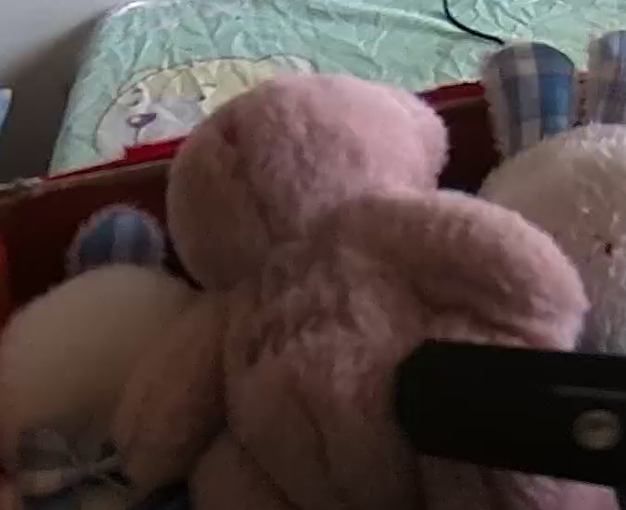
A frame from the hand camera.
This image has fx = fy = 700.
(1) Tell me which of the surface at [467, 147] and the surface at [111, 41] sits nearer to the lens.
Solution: the surface at [467, 147]
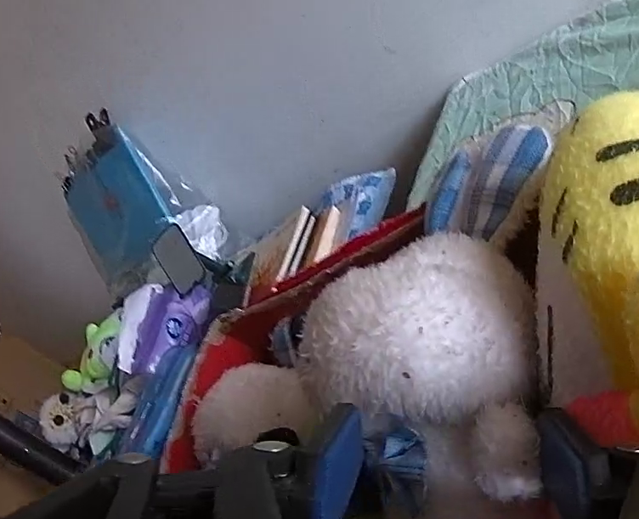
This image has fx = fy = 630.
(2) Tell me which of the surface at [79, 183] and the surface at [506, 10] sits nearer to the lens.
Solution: the surface at [506, 10]
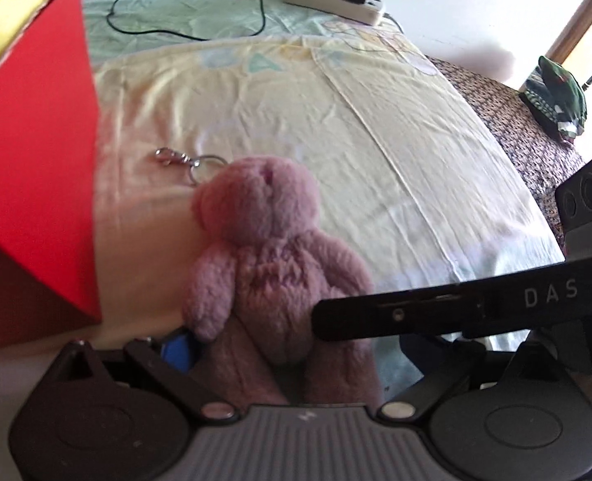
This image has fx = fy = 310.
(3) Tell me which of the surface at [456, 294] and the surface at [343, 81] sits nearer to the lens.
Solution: the surface at [456, 294]
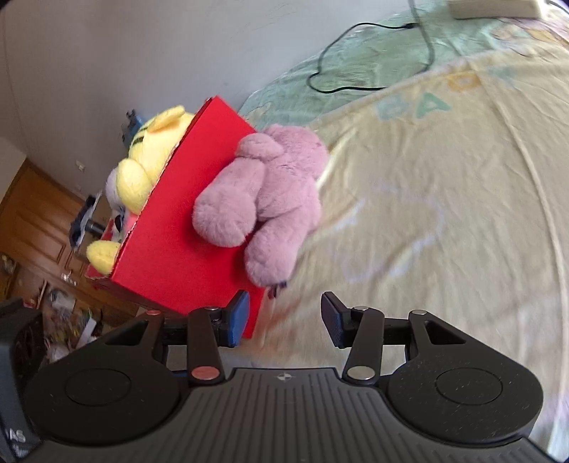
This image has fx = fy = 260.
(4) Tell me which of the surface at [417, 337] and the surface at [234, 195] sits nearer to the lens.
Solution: the surface at [417, 337]
